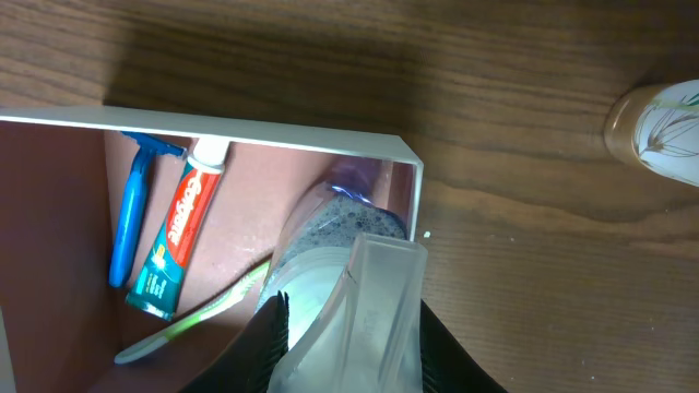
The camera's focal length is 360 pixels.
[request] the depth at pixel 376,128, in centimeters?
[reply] 21.6 cm.
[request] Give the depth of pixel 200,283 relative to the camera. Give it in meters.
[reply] 0.247 m.
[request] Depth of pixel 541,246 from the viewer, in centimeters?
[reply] 23.0 cm.
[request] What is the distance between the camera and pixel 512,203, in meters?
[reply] 0.224 m.
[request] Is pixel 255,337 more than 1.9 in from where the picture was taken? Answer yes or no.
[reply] Yes.
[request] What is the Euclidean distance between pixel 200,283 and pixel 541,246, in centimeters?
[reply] 23.2 cm.
